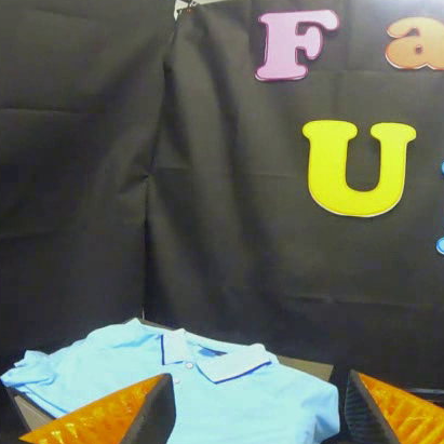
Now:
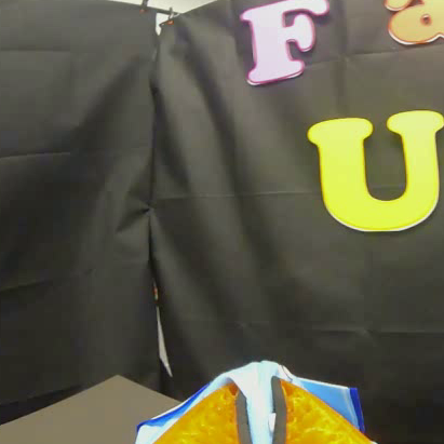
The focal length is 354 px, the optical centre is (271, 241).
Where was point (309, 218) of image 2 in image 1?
[293, 199]
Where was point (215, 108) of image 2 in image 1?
[222, 95]
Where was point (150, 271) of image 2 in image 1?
[143, 232]
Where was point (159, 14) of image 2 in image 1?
[178, 1]
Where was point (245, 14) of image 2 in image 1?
[263, 17]
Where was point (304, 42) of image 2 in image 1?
[311, 51]
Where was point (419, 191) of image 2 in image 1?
[388, 187]
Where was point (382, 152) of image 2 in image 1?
[363, 153]
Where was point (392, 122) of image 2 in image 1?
[374, 130]
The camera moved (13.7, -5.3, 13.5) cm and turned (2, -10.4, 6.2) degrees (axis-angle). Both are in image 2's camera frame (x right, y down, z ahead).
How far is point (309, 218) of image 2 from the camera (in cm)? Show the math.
In image 1: (293, 199)
Lens distortion: too large to triangulate
Depth by eye ≈ 84.9 cm
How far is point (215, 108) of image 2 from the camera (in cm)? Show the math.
In image 1: (222, 95)
Lens distortion: too large to triangulate
Depth by eye ≈ 93.1 cm
